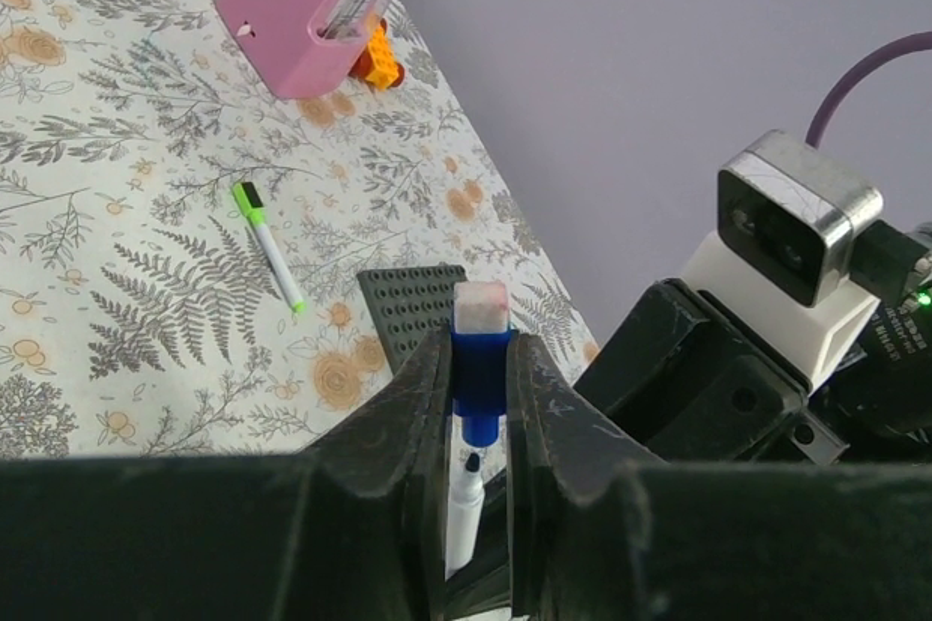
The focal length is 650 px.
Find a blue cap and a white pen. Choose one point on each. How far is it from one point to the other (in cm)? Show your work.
Blue cap: pixel (477, 424), depth ≈ 14.7 cm
White pen: pixel (242, 191), depth ≈ 48.1 cm
Difference in the image plane ≈ 20.6 cm
Depth difference = 48.1 − 14.7 = 33.4 cm
Total distance = √(difference in the image plane² + depth difference²) = √(20.6² + 33.4²) = 39.2 cm
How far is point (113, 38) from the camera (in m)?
0.471
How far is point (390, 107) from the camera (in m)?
0.691
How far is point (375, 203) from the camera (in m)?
0.599
